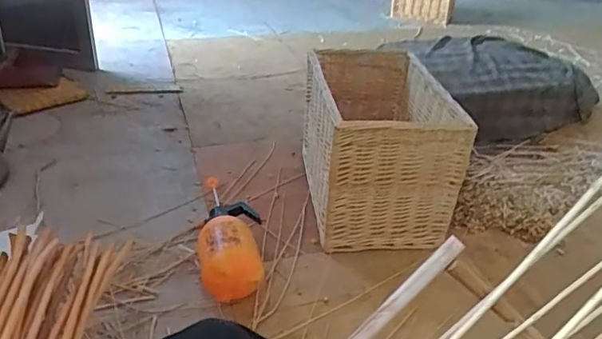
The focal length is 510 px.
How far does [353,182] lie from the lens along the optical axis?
1.250m

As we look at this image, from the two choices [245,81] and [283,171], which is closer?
[283,171]

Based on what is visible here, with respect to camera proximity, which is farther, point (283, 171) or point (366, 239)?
point (283, 171)

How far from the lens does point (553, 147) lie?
203.9cm

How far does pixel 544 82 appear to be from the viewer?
2.286 meters

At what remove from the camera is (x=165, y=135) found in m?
1.838

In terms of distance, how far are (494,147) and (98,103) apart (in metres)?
1.623

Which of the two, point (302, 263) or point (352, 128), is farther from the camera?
point (302, 263)

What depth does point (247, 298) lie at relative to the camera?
3.765 feet

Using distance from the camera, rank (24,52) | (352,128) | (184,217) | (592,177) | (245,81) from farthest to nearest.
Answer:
(245,81) > (24,52) > (592,177) > (184,217) > (352,128)

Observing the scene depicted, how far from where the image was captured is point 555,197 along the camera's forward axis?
1696 mm

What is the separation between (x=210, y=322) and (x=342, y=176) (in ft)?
2.534

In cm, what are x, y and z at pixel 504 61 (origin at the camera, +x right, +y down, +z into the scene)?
(87.8, -46.4, 221.3)

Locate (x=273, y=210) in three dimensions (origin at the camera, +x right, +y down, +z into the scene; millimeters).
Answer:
(-85, 126, 1574)

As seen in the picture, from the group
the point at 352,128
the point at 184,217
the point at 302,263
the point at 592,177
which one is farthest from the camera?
the point at 592,177

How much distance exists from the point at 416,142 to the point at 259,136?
900 mm

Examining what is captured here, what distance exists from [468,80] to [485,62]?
13.6cm

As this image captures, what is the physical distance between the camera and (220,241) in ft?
3.734

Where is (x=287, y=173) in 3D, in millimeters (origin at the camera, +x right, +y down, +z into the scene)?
(-51, 13, 1872)

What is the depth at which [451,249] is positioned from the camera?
447 millimetres

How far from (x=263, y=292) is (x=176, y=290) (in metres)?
0.195

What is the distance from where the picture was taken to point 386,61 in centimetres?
183.4

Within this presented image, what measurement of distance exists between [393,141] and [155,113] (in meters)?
1.244
